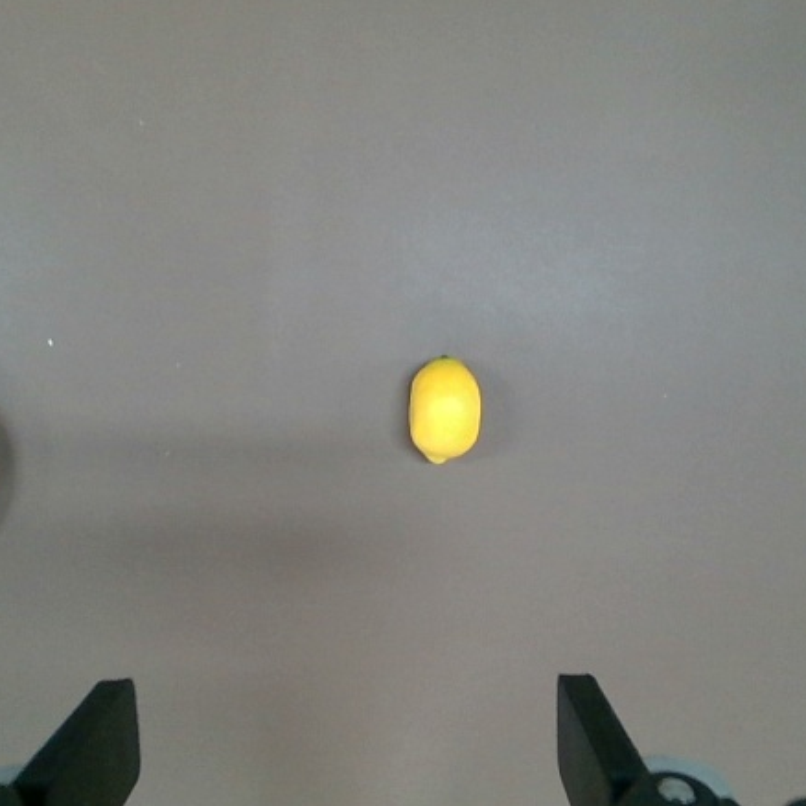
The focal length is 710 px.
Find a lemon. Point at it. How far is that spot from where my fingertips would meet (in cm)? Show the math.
Where the fingertips would meet: pixel (347, 689), depth: about 16.4 cm
Lemon: pixel (446, 391), depth: about 59.1 cm
Forward = object depth - fingertip depth = 59.1 - 16.4 = 42.7 cm
Right of the fingertips: about 5.3 cm
Down from the fingertips: about -9.2 cm
Distance = sqrt(forward^2 + right^2 + down^2) = sqrt(42.7^2 + 5.3^2 + (-9.2)^2) = 44.0 cm
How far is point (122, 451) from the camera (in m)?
0.656
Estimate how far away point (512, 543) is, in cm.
66.2
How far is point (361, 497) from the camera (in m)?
0.659
